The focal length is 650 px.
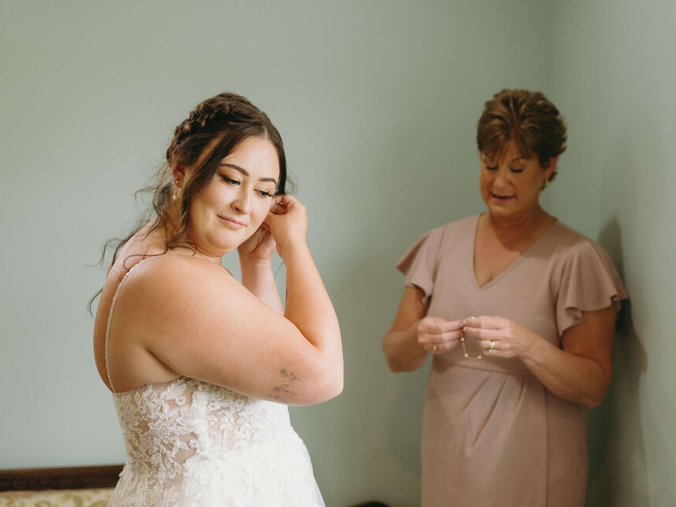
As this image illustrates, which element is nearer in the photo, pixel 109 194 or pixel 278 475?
pixel 278 475

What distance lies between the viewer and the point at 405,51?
2.19 metres

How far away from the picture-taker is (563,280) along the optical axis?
5.16 ft

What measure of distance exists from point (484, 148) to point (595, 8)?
57 cm

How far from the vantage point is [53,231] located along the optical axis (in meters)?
2.19

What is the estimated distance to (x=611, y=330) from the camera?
155cm

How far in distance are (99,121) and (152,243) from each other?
124 cm

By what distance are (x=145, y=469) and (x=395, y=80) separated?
1.52m

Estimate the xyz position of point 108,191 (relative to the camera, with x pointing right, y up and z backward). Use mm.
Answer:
(-752, 205, -2194)

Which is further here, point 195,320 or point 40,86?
point 40,86

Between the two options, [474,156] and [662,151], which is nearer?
[662,151]

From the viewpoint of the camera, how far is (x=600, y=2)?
176 cm

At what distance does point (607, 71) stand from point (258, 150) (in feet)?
3.60

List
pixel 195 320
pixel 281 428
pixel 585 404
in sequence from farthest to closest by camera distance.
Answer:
1. pixel 585 404
2. pixel 281 428
3. pixel 195 320

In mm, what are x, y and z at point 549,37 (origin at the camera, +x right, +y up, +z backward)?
(728, 747, -2197)

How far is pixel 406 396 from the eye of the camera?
225cm

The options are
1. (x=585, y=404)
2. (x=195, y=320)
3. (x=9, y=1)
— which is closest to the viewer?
(x=195, y=320)

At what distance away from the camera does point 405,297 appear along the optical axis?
73.6 inches

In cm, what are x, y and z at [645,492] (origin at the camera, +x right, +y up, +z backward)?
(74, -58, -151)

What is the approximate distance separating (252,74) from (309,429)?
1.22m

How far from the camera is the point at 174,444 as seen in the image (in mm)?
1088

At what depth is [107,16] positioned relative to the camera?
7.10ft

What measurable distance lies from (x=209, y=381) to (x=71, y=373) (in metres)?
1.37
